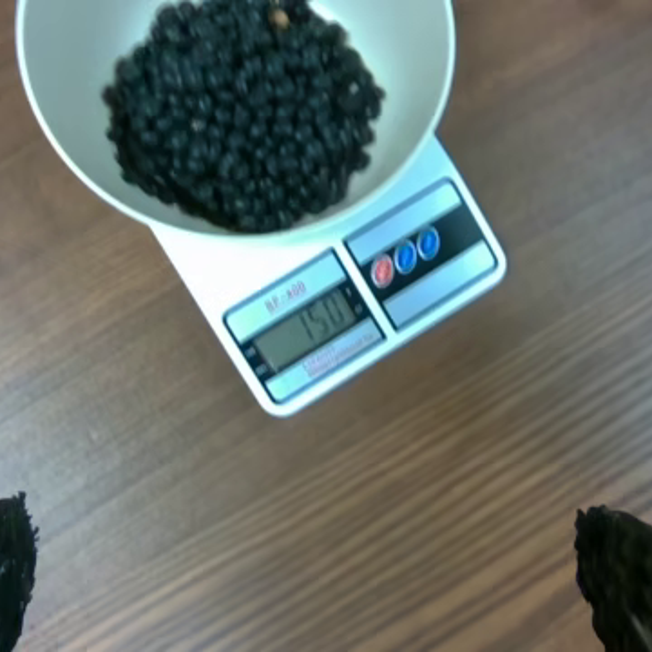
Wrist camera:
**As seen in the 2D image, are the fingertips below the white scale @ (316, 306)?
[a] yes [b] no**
a

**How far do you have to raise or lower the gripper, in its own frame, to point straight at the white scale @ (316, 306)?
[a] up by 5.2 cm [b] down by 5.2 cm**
b

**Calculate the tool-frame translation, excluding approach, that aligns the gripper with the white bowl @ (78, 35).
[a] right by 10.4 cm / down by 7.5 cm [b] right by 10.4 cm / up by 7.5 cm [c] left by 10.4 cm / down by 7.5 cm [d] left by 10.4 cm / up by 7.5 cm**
d

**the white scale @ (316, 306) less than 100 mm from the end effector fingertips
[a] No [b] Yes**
a

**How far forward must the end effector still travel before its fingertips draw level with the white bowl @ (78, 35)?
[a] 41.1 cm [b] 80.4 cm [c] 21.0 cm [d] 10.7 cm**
c

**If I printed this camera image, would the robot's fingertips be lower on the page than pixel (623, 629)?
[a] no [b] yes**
a

